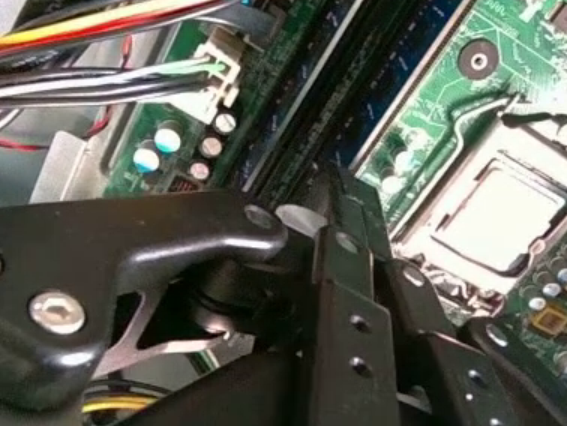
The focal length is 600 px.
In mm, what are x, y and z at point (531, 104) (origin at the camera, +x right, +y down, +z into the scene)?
(76, -33, 181)

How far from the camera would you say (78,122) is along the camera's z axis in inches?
7.85

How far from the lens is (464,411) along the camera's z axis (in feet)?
0.277

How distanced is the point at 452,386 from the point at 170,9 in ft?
0.297

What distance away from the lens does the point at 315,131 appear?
0.580 feet

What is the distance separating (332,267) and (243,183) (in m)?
0.072

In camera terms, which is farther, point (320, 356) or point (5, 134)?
point (5, 134)

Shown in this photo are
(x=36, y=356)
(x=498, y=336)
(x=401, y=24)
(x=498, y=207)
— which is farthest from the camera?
(x=498, y=207)

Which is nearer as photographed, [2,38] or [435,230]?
[2,38]

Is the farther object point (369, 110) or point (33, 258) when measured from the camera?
point (369, 110)

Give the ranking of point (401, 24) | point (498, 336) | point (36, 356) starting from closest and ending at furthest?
point (36, 356), point (498, 336), point (401, 24)

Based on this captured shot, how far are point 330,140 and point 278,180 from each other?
21 mm

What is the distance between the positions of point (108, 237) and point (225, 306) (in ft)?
0.099

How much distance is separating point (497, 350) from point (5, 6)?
0.172 m

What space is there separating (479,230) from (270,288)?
0.108m

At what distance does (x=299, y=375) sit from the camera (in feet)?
0.284

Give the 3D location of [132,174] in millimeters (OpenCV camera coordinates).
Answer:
(-49, -12, 196)

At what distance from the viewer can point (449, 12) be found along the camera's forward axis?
0.490ft

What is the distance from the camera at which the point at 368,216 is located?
0.475 feet

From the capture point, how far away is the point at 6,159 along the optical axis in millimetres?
208

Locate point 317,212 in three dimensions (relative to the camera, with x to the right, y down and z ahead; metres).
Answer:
(0.008, 0.000, 0.149)

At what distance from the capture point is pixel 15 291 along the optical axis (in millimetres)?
74

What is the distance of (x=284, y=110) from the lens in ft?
0.531
